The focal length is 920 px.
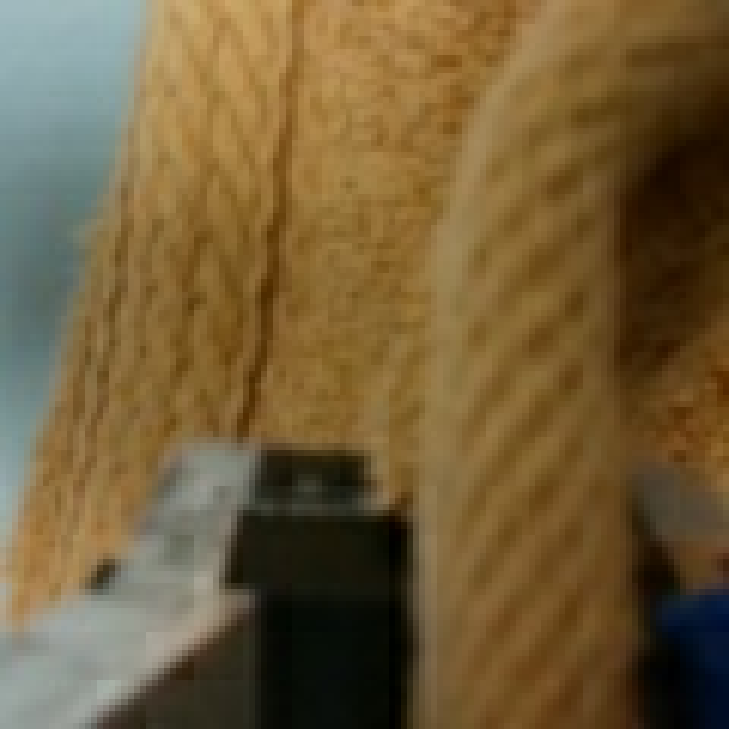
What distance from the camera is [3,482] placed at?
5.47 inches
